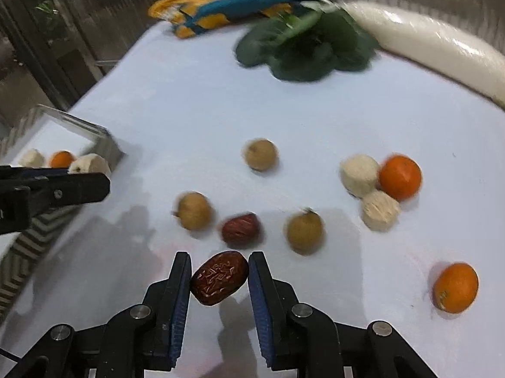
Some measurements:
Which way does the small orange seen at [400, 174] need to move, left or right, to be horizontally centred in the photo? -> left
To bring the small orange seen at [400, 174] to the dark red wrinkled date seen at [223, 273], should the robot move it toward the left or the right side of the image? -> left
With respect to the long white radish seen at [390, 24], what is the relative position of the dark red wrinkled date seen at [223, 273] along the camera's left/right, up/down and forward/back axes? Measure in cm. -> left 20.9, then down 24.0, then back 10.5
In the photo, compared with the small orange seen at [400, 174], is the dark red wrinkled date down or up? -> down
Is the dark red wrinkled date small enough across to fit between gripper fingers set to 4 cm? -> Yes.
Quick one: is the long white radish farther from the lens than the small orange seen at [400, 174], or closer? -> farther
